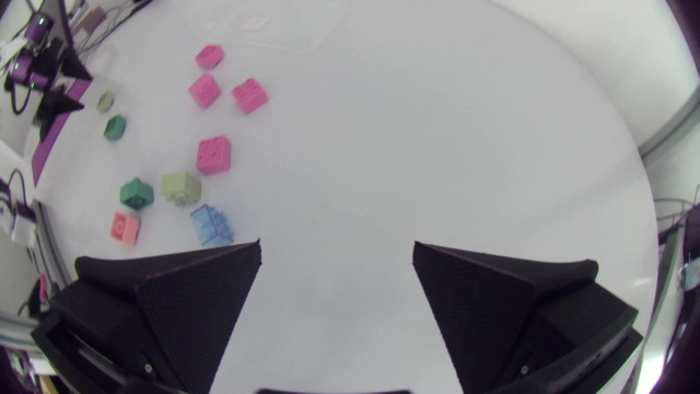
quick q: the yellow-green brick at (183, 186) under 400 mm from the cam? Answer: Yes.
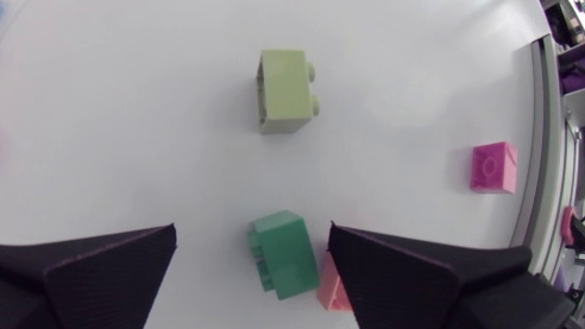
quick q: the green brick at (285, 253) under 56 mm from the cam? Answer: No.
